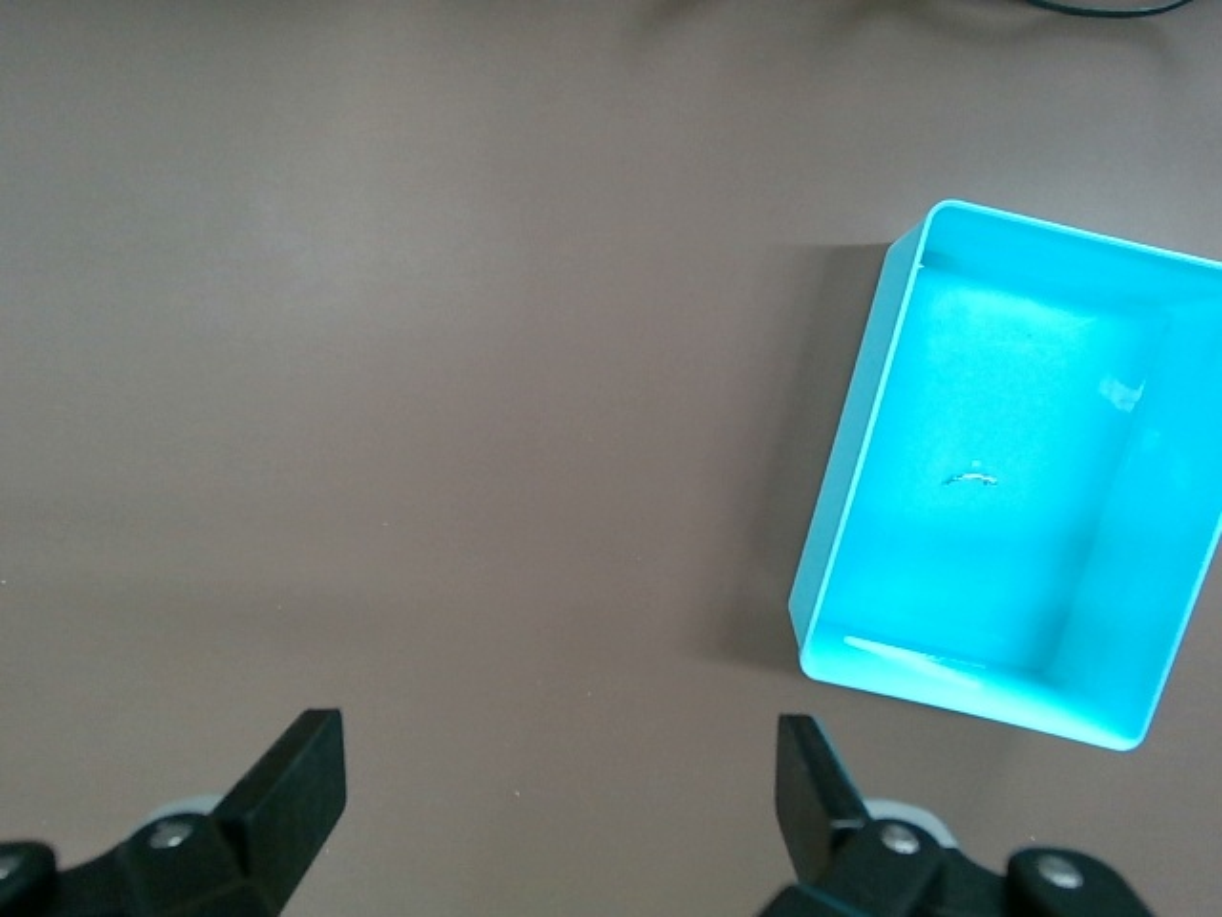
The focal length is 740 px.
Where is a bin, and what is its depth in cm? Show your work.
Location: (842, 501)
Edges: (970, 713), (1085, 232)
Apparent size = √((1085 - 970)² + (713 - 232)²) = 495 px
Physical size ≈ 32.2 cm
Distance = focal length × physical size / apparent size = 740 × 32.2 / 495 = 48.1 cm
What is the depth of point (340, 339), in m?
0.58
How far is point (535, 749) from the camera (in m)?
0.63
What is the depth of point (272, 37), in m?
0.54
